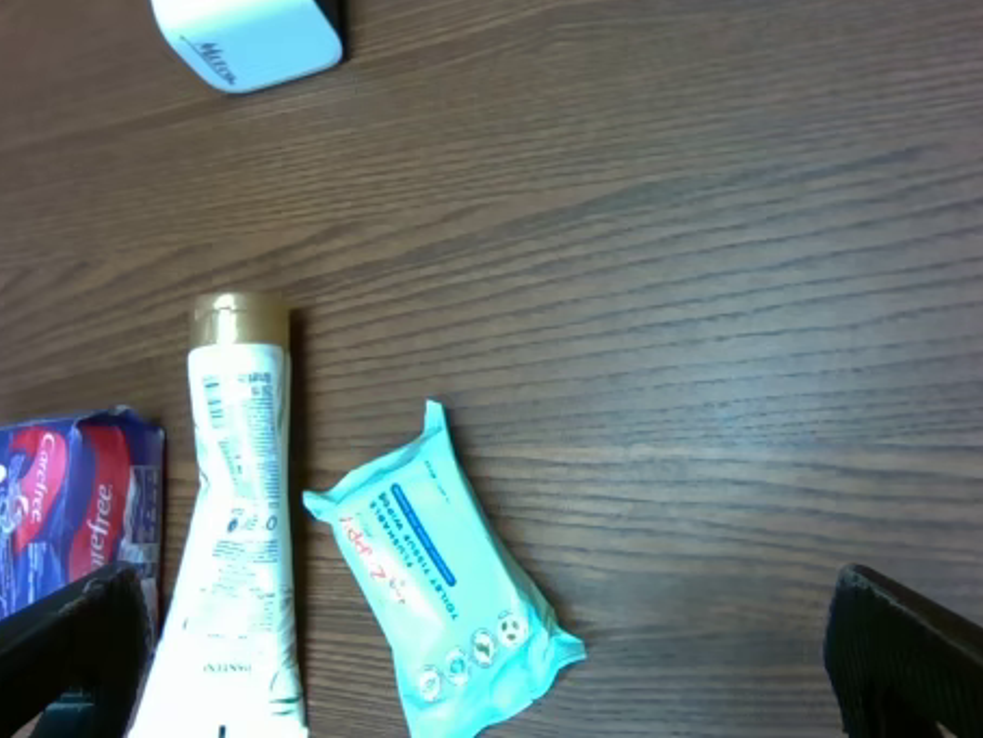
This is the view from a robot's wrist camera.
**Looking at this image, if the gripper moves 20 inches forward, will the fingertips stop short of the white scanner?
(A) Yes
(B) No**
B

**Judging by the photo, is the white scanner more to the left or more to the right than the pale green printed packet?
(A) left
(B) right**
A

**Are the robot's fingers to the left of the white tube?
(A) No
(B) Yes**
A

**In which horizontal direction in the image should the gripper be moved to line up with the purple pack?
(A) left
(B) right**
A

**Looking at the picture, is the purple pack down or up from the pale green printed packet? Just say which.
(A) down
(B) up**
B

